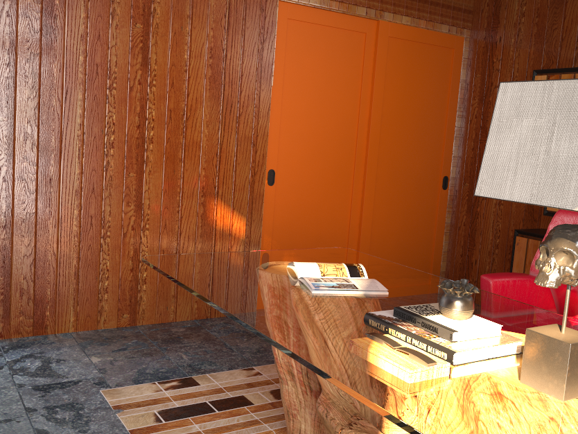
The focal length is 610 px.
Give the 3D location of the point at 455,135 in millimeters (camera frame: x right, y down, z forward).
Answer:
(1331, -652, 4943)

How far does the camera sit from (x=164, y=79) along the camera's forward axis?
3574 mm

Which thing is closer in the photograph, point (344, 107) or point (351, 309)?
point (351, 309)

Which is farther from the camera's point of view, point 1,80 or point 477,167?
point 477,167

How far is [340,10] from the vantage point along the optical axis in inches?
165

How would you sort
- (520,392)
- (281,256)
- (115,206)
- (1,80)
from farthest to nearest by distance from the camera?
(115,206), (1,80), (281,256), (520,392)

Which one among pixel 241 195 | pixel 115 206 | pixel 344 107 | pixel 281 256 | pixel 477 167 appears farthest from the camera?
pixel 477 167

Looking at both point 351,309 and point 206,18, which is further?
point 206,18

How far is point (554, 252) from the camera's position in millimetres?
1442

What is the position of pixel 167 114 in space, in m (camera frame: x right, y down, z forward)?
(-0.72, -0.61, 3.62)

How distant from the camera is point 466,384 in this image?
1521 mm

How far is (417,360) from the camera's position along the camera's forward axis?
1550mm

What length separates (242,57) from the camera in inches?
150

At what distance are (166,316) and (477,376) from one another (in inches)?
101

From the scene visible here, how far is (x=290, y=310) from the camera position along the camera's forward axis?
2028 millimetres

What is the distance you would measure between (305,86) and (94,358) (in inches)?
87.2

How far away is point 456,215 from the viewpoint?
5001 mm

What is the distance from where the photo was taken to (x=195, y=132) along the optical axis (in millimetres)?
3730

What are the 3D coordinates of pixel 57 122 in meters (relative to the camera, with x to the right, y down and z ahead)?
(-1.26, -0.51, 3.29)

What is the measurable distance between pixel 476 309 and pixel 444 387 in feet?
2.64

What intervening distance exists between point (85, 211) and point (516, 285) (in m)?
2.29

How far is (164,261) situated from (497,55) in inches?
127

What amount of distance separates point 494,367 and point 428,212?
3343 mm
